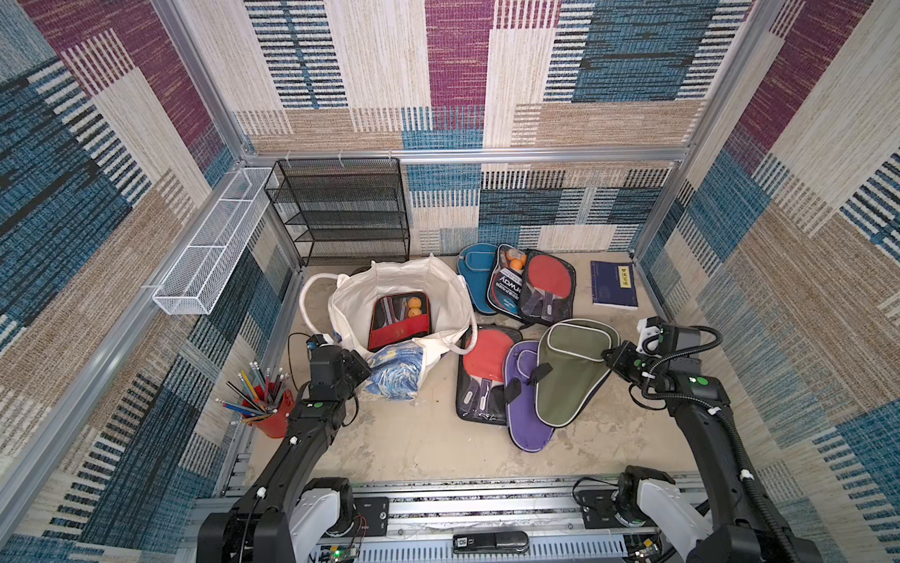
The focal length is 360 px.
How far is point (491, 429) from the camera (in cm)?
85.7
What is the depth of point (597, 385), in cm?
78.1
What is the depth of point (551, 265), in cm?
116.3
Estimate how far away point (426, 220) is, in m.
1.15
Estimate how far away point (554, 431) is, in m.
0.85
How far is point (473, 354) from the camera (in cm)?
95.0
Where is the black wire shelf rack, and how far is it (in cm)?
(344, 209), 111.1 cm
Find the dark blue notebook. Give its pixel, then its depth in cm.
(614, 284), 113.8 cm
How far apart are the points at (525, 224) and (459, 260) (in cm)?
24.9
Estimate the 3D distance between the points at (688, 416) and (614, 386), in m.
0.41
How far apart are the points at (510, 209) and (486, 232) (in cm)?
11.4
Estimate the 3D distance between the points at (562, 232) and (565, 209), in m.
0.09
